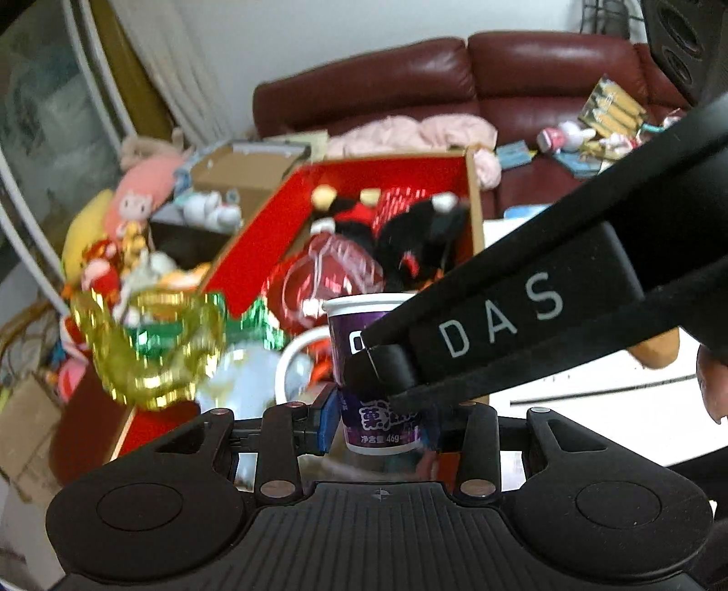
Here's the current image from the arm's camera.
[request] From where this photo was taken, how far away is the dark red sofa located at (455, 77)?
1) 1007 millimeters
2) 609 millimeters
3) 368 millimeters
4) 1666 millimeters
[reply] 1)
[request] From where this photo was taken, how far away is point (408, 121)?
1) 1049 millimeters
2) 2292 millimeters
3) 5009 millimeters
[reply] 1)
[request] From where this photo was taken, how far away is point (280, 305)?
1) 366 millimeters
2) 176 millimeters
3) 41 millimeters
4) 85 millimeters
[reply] 1)
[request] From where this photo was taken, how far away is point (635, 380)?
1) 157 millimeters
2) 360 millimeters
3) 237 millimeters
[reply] 2)
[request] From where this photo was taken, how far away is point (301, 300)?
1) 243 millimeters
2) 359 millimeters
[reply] 2)
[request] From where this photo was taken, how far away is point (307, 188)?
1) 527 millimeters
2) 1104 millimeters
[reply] 1)
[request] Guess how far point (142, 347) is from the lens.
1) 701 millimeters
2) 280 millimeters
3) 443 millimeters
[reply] 2)
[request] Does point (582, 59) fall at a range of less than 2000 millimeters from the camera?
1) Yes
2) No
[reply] 1)
